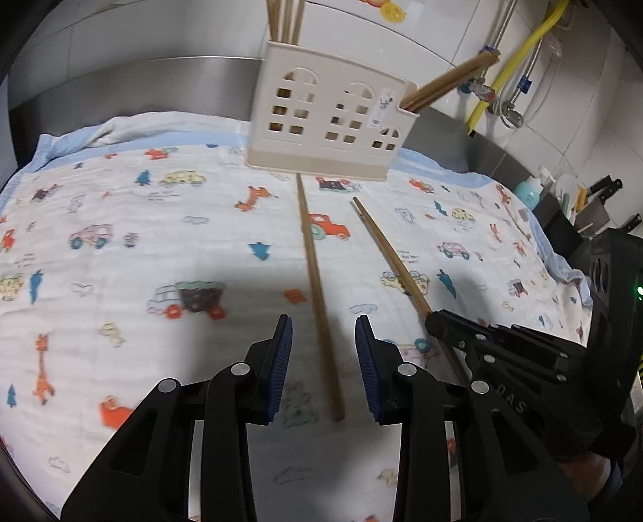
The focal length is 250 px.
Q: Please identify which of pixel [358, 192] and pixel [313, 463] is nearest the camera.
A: pixel [313, 463]
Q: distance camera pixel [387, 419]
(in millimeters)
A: 60
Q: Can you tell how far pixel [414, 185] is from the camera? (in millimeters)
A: 357
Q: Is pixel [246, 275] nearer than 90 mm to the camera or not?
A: No.
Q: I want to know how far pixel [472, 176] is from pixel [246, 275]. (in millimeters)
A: 563
